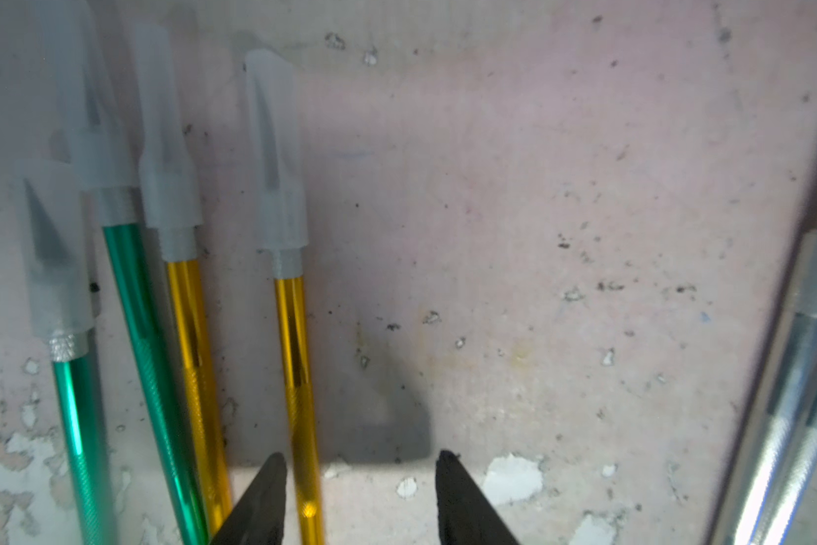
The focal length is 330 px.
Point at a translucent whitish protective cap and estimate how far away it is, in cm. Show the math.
Position in the image: (270, 87)
Opposite edges: (254, 150), (299, 147)
Span in the image = √((299 − 254)² + (150 − 147)²) = 45 px
Actual span ≈ 1.1 cm
Depth = focal length × actual span / span in the image = 330 × 1.1 / 45 = 8.1 cm
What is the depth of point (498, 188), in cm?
8.5
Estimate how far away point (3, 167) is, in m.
0.083
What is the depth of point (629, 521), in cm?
10.5
